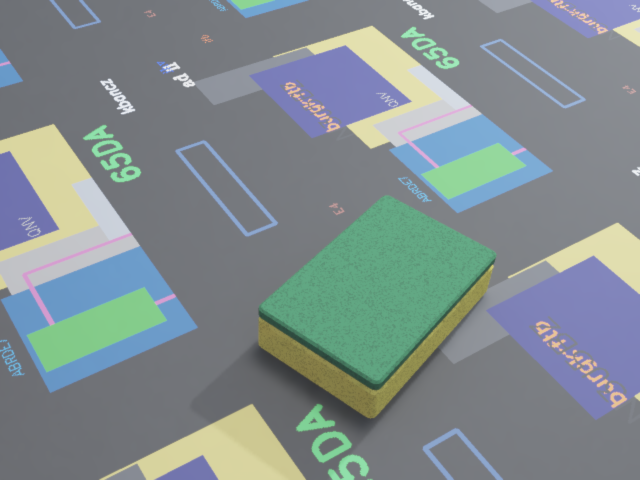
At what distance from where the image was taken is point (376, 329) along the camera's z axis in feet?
1.169

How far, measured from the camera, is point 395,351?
0.349 m

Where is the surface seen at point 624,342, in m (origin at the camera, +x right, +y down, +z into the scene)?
(0.134, 0.045, 0.392)

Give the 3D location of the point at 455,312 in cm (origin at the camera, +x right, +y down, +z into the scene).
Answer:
(5.8, 3.1, 37.9)

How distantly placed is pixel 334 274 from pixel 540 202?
0.137 meters

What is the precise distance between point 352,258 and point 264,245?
0.056 meters

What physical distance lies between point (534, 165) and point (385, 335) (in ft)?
0.560

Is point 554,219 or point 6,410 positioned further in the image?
point 554,219

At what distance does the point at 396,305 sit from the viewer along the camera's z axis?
36.6cm

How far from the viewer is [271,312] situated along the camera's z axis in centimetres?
36.0

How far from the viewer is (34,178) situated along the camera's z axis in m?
0.449

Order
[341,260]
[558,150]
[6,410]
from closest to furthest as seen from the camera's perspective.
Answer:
1. [6,410]
2. [341,260]
3. [558,150]

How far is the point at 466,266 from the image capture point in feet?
1.261

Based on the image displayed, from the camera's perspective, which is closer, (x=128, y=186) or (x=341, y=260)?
(x=341, y=260)

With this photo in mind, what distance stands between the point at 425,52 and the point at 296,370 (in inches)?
10.27

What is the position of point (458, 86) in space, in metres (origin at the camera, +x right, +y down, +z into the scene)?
(0.082, -0.091, 0.527)

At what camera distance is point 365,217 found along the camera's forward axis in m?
0.403

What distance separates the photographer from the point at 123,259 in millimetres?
412

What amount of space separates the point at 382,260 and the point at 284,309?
5.1cm

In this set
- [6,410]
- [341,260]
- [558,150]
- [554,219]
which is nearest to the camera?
[6,410]

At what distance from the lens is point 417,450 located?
0.347 metres

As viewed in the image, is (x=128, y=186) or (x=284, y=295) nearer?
(x=284, y=295)

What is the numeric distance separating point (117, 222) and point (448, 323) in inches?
6.54
